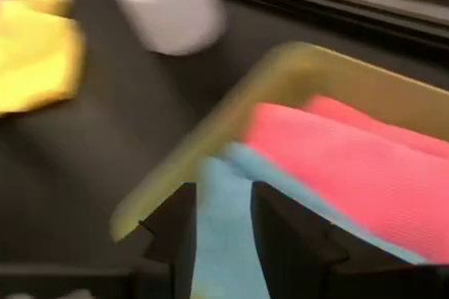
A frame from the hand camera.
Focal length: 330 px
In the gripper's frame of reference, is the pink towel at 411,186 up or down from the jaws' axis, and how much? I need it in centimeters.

Down 3.2 cm

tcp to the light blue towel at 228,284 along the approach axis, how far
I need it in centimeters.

Approx. 4.3 cm

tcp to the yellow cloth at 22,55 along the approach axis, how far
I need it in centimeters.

Approx. 37.5 cm

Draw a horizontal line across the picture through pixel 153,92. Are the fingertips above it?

No

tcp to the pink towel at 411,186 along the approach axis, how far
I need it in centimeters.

Approx. 6.2 cm

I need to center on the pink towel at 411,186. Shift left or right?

Right

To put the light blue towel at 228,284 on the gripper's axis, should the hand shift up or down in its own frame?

Down

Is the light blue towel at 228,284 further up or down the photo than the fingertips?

Down

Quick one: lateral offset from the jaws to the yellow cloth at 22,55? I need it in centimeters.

Left 24.7 cm

